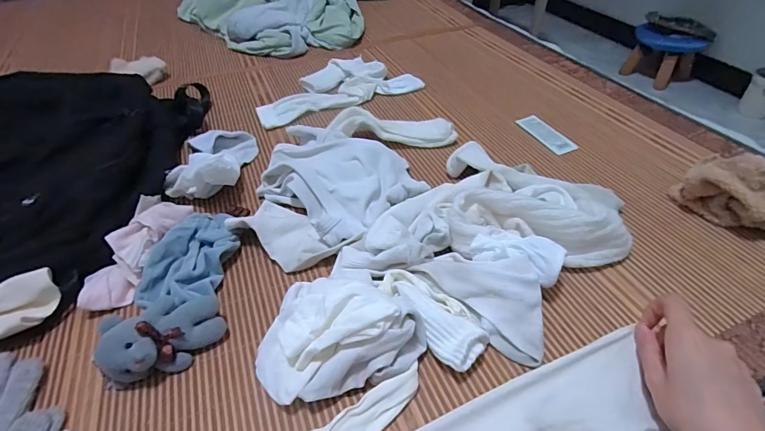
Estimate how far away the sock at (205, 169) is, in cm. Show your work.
Endpoints: (165, 193), (255, 138)
True size ~ 15.4 cm
Apparent size = sqrt((255 - 165)**2 + (193 - 138)**2) = 105 px
Focal length ~ 400 px
Distance from the camera = focal length * true size / apparent size = 400 * 15.4 / 105 = 58.7 cm
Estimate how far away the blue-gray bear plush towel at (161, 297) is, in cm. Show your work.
Endpoints: (231, 216), (115, 384)
True size ~ 21.8 cm
Apparent size = sqrt((231 - 115)**2 + (384 - 216)**2) = 204 px
Distance from the camera = focal length * true size / apparent size = 400 * 21.8 / 204 = 42.7 cm
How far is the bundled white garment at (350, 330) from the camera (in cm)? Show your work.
Endpoints: (255, 367), (423, 329)
True size ~ 15.2 cm
Apparent size = sqrt((423 - 255)**2 + (367 - 329)**2) = 172 px
Distance from the camera = focal length * true size / apparent size = 400 * 15.2 / 172 = 35.3 cm
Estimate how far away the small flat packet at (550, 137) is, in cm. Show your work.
Endpoints: (522, 118), (570, 152)
True size ~ 9.6 cm
Apparent size = sqrt((570 - 522)**2 + (152 - 118)**2) = 59 px
Distance from the camera = focal length * true size / apparent size = 400 * 9.6 / 59 = 65.1 cm
